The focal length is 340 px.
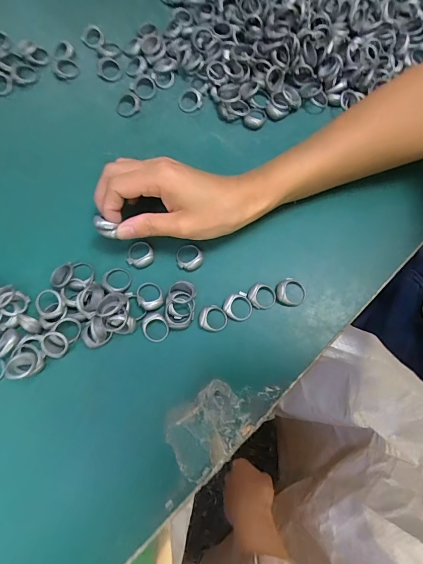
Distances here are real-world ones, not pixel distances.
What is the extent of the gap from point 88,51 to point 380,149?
315 mm

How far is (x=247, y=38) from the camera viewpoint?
348 mm

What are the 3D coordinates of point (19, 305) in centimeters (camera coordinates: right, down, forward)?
(-15.9, 2.0, 28.4)

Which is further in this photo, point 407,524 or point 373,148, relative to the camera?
point 407,524

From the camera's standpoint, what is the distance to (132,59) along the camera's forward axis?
1.181 ft

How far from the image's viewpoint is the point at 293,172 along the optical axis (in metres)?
0.264

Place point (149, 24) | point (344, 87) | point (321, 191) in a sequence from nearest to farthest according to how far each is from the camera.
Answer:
point (321, 191) → point (344, 87) → point (149, 24)

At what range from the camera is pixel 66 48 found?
1.192ft

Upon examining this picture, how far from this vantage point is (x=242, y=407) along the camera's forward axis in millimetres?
266

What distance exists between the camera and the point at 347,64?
33.4 centimetres

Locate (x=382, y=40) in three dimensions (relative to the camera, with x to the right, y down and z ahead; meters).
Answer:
(0.178, -0.250, 0.356)

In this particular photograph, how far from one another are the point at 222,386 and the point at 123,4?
1.425ft

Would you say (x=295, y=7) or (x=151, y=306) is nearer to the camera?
(x=151, y=306)

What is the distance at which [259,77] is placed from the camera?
34.7 cm

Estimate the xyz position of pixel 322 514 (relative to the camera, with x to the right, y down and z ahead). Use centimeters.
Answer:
(12.4, 26.0, 38.4)

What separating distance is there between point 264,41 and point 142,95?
0.426ft

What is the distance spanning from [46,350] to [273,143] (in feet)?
0.911

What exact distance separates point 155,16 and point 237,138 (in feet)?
0.603

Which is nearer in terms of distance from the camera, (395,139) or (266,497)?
(395,139)

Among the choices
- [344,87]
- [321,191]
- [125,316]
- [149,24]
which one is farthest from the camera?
[149,24]

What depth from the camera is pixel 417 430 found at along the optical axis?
1.056 feet

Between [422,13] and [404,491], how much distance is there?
494 millimetres

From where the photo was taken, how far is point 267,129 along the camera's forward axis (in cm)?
33.7
